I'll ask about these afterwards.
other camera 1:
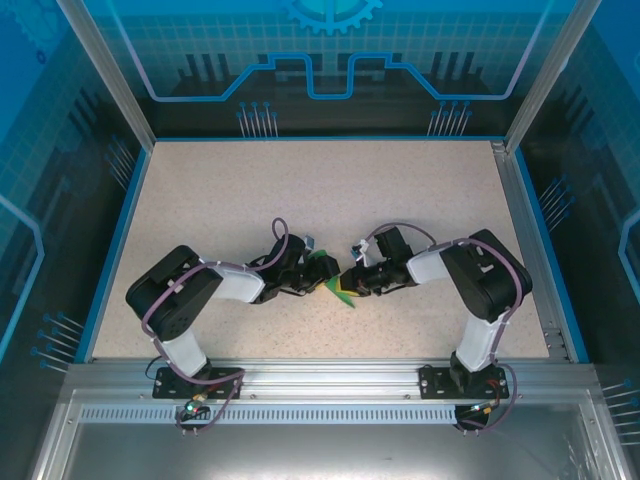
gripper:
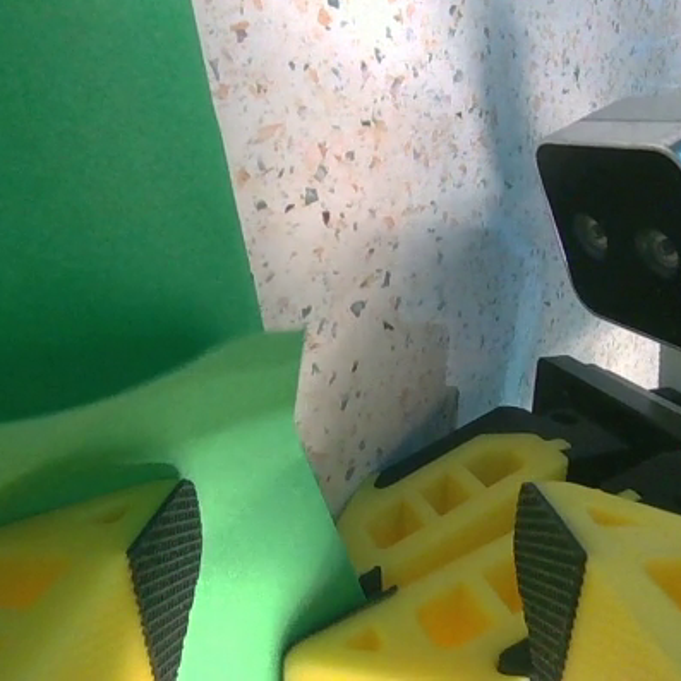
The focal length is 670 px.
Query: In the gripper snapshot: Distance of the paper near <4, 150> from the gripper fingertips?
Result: 6.4 centimetres
